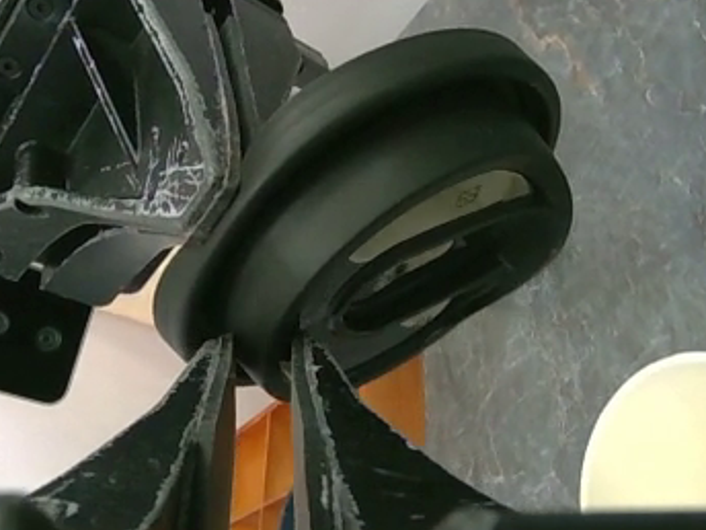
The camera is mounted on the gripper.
remaining fingertip advance to the cup at <700, 432>: 3 centimetres
fingertip-to-cup at <700, 432> lateral offset: Right 14 centimetres
